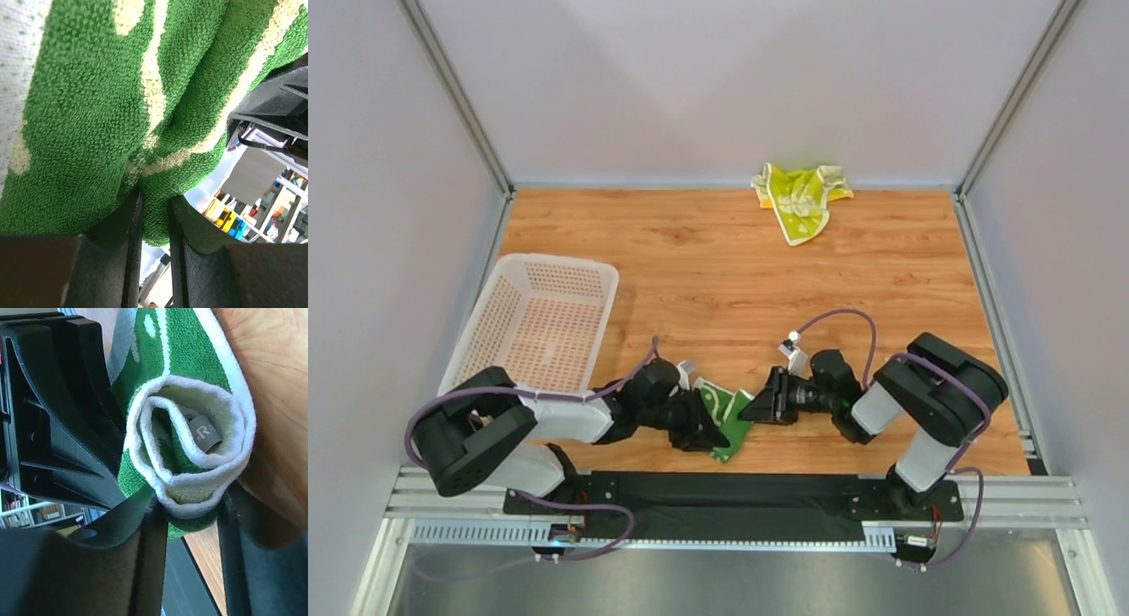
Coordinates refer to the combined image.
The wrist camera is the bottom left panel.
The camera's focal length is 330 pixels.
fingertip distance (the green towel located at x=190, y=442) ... 37 mm
